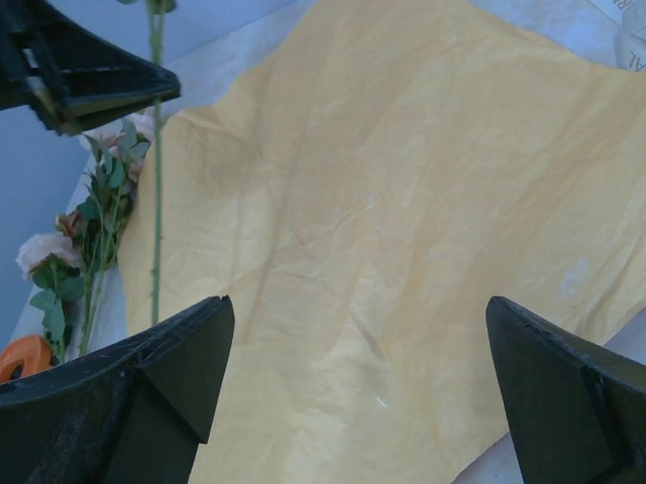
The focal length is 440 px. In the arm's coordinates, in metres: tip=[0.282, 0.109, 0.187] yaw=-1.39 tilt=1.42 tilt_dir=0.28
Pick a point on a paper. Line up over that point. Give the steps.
Paper: at (428, 168)
Where the gripper would land: (499, 393)
Offset right in the image: about -0.030 m
Offset up in the image: about 0.190 m
Image right, in the arm's axes = (cos(yaw), sin(yaw)) = (cos(-1.39), sin(-1.39)) = (0.180, -0.984)
Image up, in the arm's axes = (-sin(yaw), cos(yaw)) = (0.984, 0.180)
Move = offset right * image right + offset up * image up = -0.030 * (0.180, -0.984) + 0.190 * (0.984, 0.180) = (0.182, 0.064) m
New position = tip + move = (0.282, 0.109) + (0.182, 0.064) = (0.464, 0.173) m
Distance to move = sqrt(0.182^2 + 0.064^2) = 0.193 m
Lined up already (within 0.02 m)? 0.193 >= 0.02, so no
